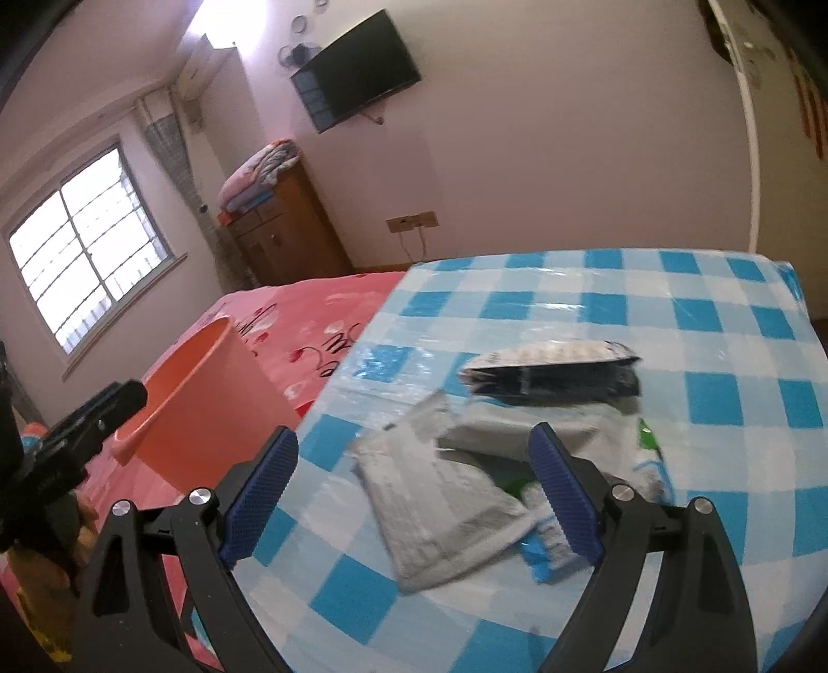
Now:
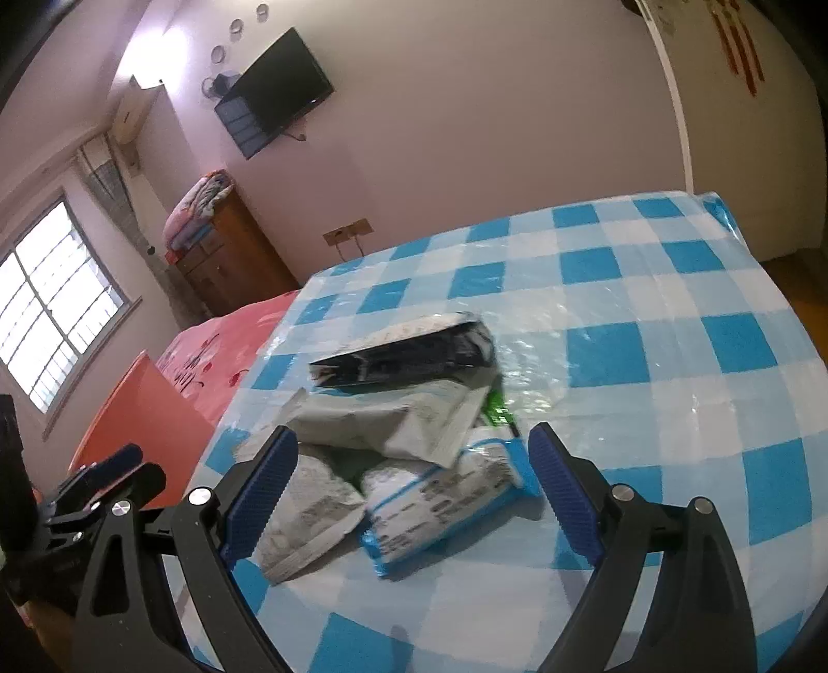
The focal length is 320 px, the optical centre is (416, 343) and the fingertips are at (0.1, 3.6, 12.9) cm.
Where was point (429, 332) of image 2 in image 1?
[601, 359]
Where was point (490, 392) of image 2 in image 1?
[639, 419]
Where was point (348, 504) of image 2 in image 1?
[512, 514]
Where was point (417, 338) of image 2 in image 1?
[589, 363]
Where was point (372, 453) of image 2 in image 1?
[527, 466]
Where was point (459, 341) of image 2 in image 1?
[622, 371]
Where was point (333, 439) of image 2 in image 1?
[502, 450]
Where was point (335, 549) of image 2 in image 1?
[493, 558]
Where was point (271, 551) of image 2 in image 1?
[416, 561]
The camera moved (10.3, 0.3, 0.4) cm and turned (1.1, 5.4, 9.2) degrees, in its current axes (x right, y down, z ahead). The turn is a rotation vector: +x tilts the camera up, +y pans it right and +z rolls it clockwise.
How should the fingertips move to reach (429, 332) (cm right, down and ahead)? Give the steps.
Same point in image 1: (601, 359)
Lens distortion: too large to triangulate
Depth ≈ 20.5 cm
Right of the camera = (x - centre x) * depth / focal length = (429 - 416) * 20.5 / 320 = 0.8 cm
Down from the camera = (y - centre y) * depth / focal length = (332 - 343) * 20.5 / 320 = -0.7 cm
From the fingertips = (right, down, depth) - fingertips = (0.8, -0.7, 20.5) - (0.1, 3.6, 12.9) = (0.7, -4.3, 7.6) cm
Between the fingers? no
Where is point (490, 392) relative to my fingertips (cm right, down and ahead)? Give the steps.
Same point in image 1: (639, 419)
Lens distortion: too large to triangulate
Depth ≈ 19.6 cm
Right of the camera ≈ 4.7 cm
Down from the camera ≈ 3.1 cm
From the fingertips = (right, down, depth) - fingertips = (4.7, 3.1, 19.6) - (0.1, 3.6, 12.9) = (4.6, -0.5, 6.7) cm
Between the fingers? no
